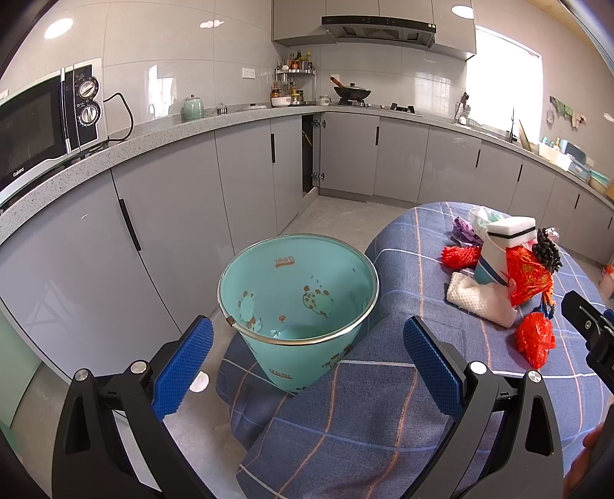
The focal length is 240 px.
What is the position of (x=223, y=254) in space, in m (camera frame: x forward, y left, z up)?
(0.889, 0.329, -0.007)

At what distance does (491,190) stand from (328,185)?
138.5cm

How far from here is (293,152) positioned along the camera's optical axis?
4.214 ft

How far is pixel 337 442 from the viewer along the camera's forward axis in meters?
0.19

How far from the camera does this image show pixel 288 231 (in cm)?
151.9

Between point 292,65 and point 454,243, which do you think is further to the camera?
point 292,65

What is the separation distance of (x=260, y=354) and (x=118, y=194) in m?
0.48

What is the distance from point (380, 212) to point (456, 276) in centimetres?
160.8

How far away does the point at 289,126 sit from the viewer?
3.742 feet

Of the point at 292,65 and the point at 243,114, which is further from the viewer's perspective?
the point at 292,65

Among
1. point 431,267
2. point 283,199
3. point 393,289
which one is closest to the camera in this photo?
point 393,289

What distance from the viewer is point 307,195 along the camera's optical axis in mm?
1795

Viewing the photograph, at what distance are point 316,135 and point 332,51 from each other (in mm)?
1016

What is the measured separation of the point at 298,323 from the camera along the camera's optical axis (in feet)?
1.65

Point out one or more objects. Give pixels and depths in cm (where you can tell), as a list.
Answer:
- teal trash bin (298,296): 47.1 cm
- microwave (45,126)

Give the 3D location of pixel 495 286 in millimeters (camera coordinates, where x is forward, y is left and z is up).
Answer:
(231, -241, -43)

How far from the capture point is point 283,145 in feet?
3.73

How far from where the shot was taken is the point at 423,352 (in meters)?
0.08
